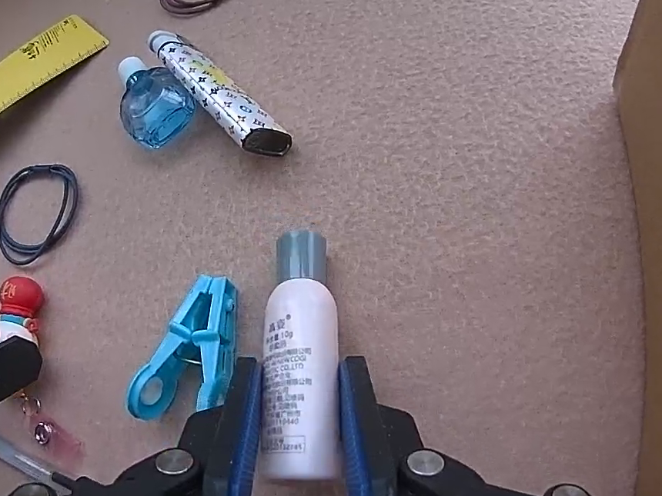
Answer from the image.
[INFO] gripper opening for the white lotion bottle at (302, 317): 0.7 in
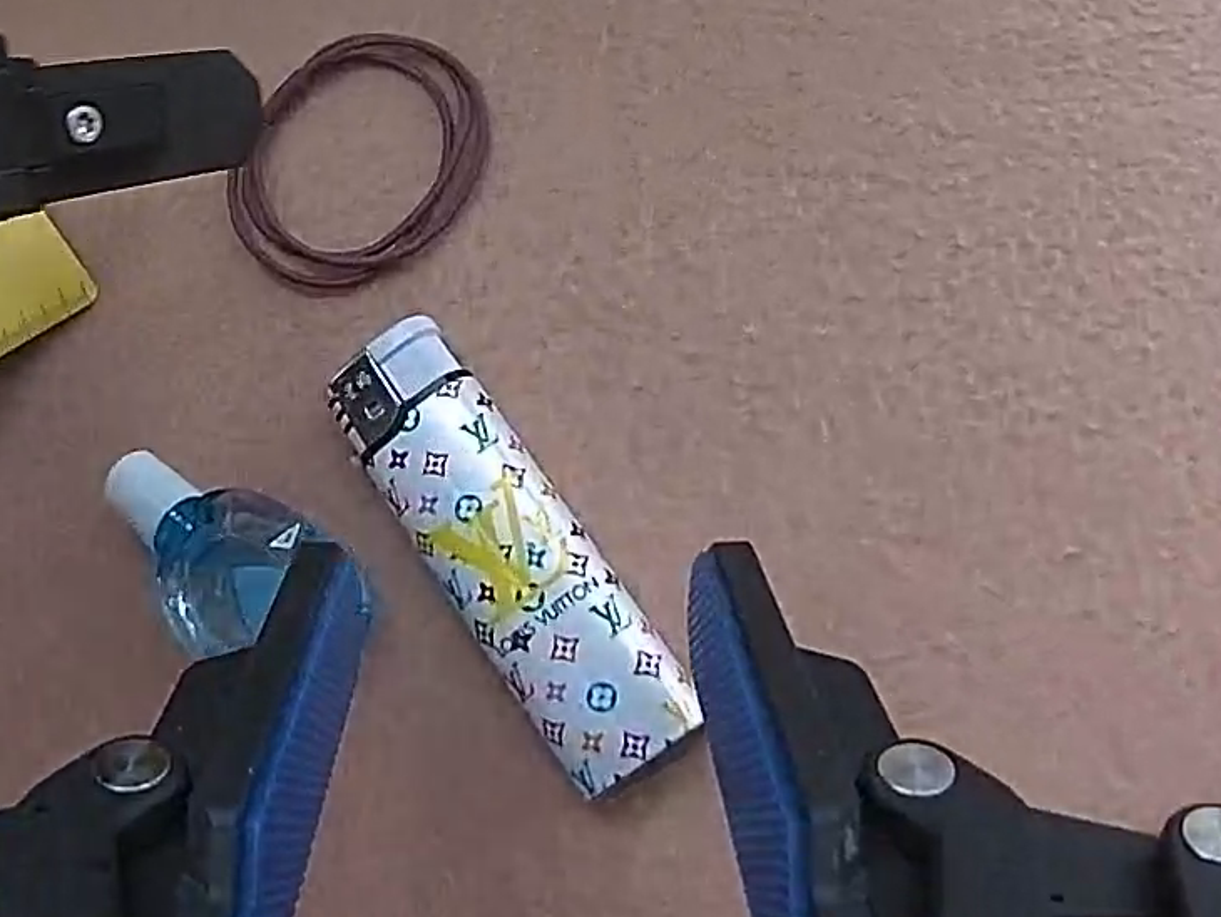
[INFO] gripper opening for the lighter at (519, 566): 0.9 in
